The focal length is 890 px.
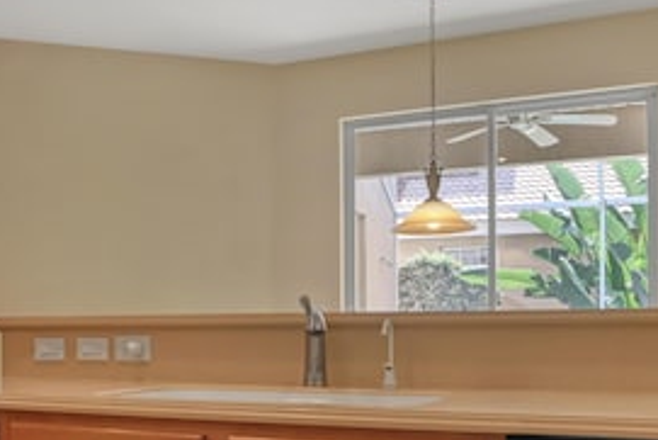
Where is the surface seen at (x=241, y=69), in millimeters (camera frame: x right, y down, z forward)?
(-574, -956, 5786)

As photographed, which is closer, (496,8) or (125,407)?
(125,407)

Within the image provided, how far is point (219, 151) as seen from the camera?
5.66 m

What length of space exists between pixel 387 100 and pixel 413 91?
17 cm

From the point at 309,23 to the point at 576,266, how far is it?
2058 millimetres

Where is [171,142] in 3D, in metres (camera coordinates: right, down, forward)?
(-0.99, -0.48, 5.51)

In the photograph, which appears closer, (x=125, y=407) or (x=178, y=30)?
(x=125, y=407)

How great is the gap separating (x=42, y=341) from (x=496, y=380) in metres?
1.37

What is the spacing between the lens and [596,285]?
208 inches

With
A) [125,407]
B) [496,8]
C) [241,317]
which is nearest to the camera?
[125,407]

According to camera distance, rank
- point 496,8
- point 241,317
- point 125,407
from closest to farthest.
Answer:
point 125,407 < point 241,317 < point 496,8

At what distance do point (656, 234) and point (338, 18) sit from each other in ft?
6.85

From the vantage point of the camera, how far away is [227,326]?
2492 mm

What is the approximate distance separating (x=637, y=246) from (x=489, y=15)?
1514 millimetres

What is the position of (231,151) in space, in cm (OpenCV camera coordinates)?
(-63, -43, 569)

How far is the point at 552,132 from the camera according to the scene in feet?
17.7

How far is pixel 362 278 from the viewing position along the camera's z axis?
5.74 meters

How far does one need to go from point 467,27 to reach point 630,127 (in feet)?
3.46

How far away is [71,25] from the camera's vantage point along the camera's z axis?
16.3ft

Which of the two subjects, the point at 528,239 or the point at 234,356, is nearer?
the point at 234,356

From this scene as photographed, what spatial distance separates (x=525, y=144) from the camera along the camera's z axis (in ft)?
17.9

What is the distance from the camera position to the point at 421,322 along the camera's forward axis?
7.59 feet

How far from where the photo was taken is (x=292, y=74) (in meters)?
5.86
